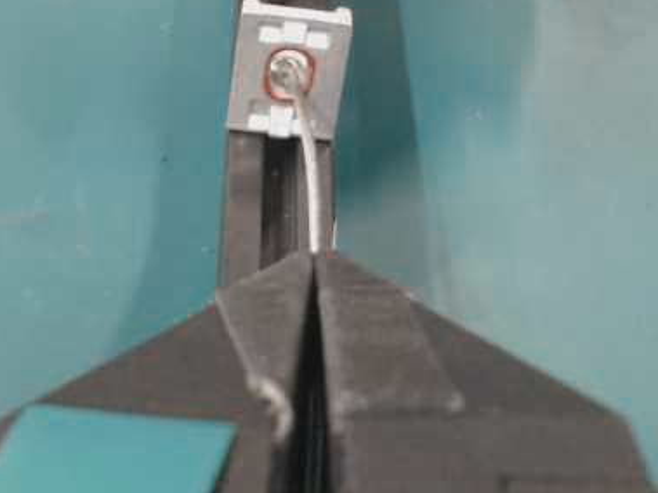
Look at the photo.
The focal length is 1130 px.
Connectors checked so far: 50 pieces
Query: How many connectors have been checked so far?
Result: 50 pieces
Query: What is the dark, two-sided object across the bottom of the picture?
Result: The gripper's jaws
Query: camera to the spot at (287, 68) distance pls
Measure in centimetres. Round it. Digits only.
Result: 20
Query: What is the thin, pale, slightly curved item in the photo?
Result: A wire or cable
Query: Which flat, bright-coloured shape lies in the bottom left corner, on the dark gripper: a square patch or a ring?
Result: Patch
